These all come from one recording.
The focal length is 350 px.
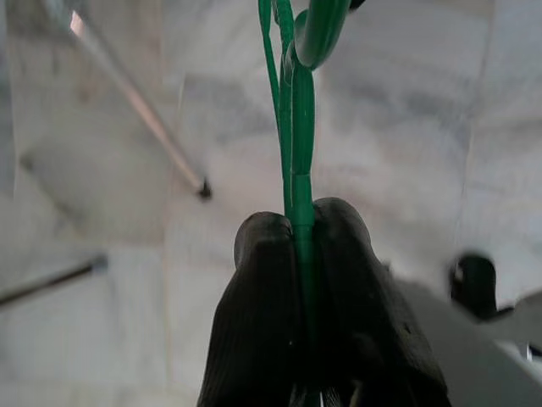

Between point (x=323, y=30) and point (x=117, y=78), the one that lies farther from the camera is point (x=117, y=78).
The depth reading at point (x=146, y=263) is 650 mm.
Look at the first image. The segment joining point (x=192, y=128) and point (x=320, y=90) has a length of 246 mm.
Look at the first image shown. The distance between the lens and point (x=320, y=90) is 629 mm.
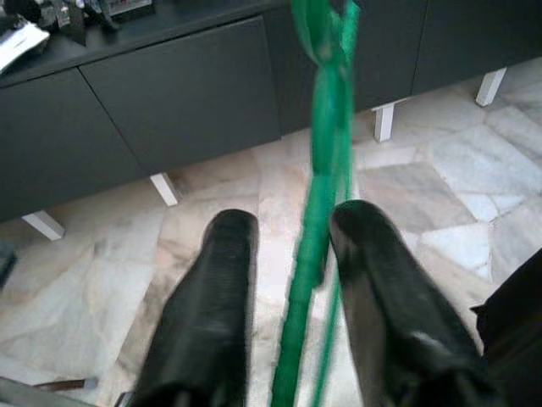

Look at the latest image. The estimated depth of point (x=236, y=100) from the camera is 803 mm.
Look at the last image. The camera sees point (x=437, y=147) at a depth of 1086 mm.
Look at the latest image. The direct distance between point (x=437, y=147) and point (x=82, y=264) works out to 1149 mm.
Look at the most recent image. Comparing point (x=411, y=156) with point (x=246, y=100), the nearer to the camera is point (x=246, y=100).
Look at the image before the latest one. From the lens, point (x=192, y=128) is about 641 mm away.
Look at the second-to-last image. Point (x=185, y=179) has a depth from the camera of 644 mm.
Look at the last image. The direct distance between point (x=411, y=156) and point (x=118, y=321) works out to 968 mm.
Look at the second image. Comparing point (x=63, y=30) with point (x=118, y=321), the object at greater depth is point (x=118, y=321).
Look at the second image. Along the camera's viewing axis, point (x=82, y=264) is 1024 mm out.
